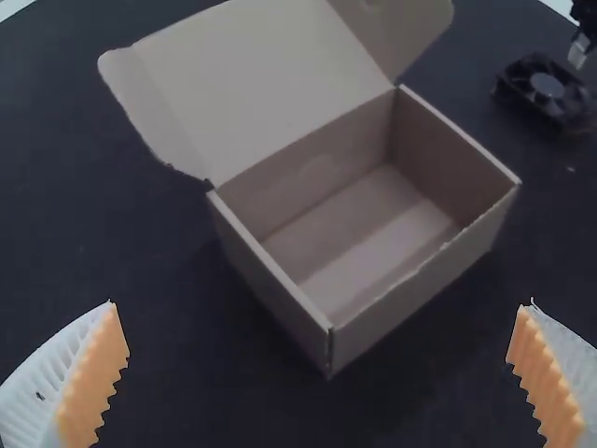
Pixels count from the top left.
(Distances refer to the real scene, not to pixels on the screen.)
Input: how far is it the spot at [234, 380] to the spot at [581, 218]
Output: 13.0 in
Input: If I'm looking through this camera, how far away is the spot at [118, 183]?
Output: 17.5 in
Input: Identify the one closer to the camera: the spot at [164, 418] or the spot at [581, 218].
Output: the spot at [164, 418]
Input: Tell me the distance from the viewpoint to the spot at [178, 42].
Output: 13.2 in
